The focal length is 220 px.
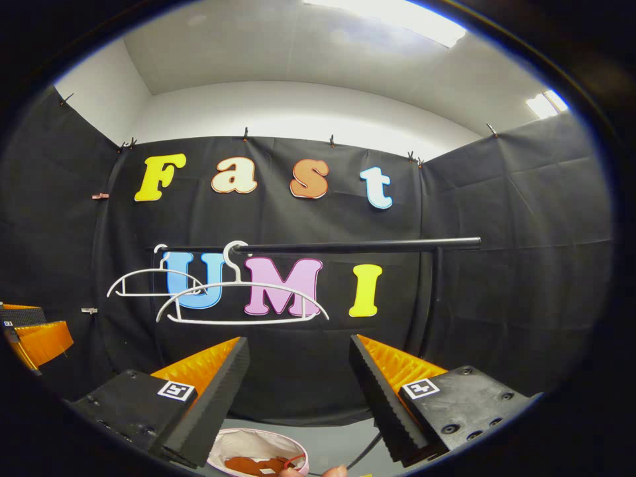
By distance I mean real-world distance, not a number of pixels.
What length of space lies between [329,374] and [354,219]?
909mm

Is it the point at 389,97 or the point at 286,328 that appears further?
the point at 389,97

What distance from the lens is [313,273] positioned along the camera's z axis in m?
0.93

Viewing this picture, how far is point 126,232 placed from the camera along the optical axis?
75.8 cm

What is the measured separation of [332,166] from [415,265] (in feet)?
2.53

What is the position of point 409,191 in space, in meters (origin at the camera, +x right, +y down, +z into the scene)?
(0.578, -0.332, 1.224)

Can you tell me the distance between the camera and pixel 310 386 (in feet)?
2.70

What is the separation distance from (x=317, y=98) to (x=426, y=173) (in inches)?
44.11

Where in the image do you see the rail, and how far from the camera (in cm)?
(356, 247), 28.9 cm

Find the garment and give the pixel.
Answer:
(250,466)

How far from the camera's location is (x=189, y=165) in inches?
35.86

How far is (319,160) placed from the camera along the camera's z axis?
1109 millimetres

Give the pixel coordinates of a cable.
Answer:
(366, 450)

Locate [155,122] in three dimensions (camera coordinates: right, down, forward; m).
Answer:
(-1.037, -0.894, 0.874)

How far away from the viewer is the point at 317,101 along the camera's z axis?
1409mm

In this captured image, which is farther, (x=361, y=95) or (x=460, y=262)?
(x=361, y=95)

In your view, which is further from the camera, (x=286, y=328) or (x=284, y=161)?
(x=284, y=161)

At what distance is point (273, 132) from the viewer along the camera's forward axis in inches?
46.69

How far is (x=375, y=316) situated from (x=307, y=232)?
1.898 ft

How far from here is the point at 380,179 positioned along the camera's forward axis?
118.3 cm
